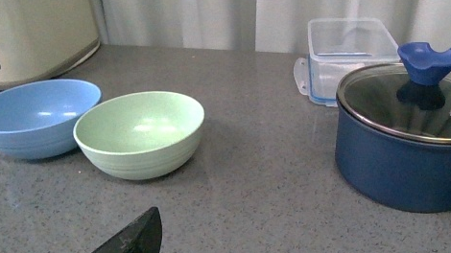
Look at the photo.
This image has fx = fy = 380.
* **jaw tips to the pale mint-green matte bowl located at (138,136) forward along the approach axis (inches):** 12.8
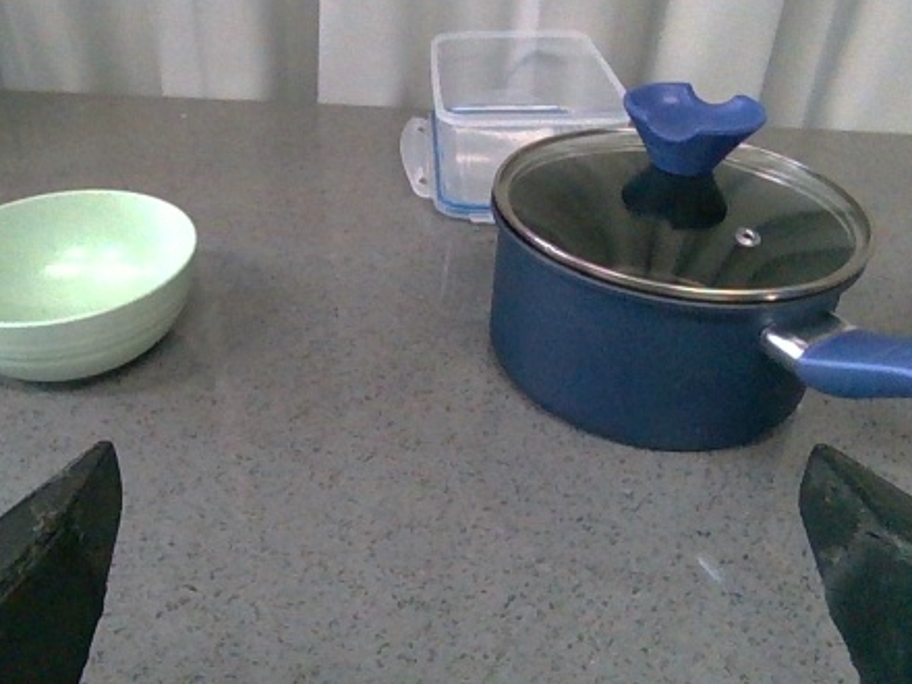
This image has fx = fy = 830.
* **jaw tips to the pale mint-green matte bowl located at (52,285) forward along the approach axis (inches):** 12.7
